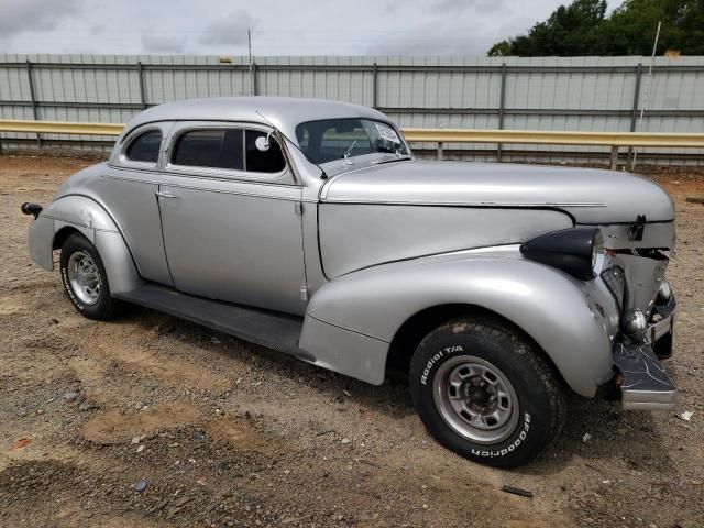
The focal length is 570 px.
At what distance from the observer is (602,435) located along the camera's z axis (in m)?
3.21

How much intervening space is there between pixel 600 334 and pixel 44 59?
17278 mm

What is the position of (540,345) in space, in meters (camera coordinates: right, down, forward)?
(0.87, 0.38, 2.62)

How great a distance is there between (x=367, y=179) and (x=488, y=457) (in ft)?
5.49

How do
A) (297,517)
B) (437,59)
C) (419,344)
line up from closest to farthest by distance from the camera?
(297,517), (419,344), (437,59)

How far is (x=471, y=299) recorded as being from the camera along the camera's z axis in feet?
8.98

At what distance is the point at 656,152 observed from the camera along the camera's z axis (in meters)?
13.3

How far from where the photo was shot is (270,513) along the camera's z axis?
259 centimetres

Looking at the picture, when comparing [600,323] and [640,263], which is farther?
[640,263]

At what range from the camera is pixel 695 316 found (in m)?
4.82

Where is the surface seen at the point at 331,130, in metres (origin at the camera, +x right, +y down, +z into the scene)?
(-0.14, -0.93, 3.98)

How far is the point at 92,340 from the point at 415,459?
2.78 meters

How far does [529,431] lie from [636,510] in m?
0.57

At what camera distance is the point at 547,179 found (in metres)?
3.04

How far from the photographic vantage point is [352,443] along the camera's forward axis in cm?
315

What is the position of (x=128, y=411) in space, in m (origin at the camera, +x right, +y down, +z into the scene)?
(-1.35, 0.89, 3.43)

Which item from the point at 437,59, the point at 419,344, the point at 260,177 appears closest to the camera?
the point at 419,344

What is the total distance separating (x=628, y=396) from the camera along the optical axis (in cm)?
262

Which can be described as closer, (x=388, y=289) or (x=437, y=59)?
(x=388, y=289)

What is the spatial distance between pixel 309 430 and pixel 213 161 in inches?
76.7

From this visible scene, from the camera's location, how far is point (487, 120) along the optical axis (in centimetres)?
1437

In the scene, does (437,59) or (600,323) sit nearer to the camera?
(600,323)

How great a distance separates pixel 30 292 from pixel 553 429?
190 inches
